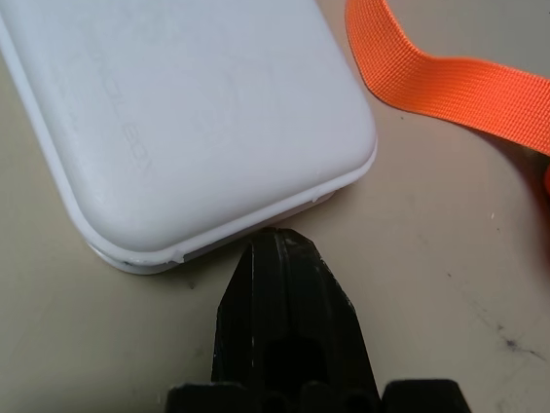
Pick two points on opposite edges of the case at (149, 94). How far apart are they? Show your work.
True size ~ 8.9 cm
Edges: (39, 140), (324, 21)
Apparent size = sqrt((324 - 39)**2 + (140 - 21)**2) = 309 px
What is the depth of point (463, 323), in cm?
13.3
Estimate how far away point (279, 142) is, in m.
0.10
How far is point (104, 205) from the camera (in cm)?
8.8
